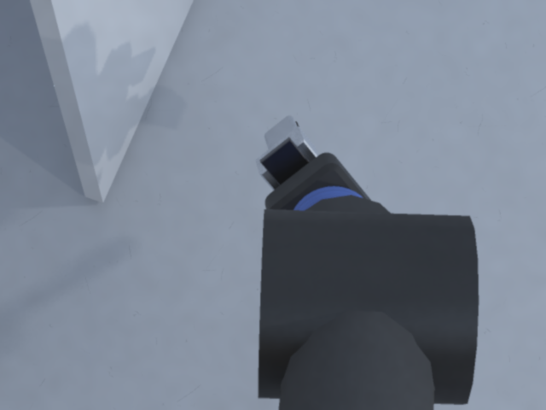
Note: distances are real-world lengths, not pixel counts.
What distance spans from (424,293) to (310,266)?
0.179ft

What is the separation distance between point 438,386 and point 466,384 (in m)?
0.013

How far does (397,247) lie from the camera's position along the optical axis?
71.3 centimetres

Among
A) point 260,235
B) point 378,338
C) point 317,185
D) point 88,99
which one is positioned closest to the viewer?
point 378,338

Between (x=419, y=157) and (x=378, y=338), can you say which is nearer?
(x=378, y=338)

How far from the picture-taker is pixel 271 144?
3.140ft

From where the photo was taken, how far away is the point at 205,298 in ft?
3.485

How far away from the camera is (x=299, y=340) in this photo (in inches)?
27.64

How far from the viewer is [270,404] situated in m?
1.033

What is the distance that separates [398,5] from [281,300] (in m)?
0.503

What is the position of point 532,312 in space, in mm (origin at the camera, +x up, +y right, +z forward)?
(-75, 183, 1060)

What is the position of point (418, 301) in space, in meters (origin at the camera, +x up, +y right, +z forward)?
(-0.045, 0.068, 0.700)

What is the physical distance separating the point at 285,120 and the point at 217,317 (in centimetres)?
16.2

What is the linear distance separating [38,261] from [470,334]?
453mm

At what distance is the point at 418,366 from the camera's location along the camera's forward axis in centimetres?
69.5

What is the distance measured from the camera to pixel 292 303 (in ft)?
2.299

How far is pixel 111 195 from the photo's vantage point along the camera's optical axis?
1092 mm

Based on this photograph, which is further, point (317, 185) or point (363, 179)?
point (363, 179)

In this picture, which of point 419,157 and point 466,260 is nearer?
point 466,260

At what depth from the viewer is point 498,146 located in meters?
1.109

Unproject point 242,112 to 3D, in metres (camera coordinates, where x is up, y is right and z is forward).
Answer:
(0.069, -0.023, 1.118)

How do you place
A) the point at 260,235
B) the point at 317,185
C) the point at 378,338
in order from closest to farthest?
the point at 378,338
the point at 317,185
the point at 260,235

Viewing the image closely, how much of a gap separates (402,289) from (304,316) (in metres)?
0.047
